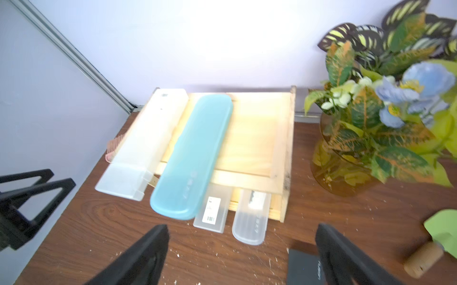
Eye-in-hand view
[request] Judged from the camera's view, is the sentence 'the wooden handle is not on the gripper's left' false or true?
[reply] True
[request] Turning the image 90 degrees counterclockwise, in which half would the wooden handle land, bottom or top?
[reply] Top
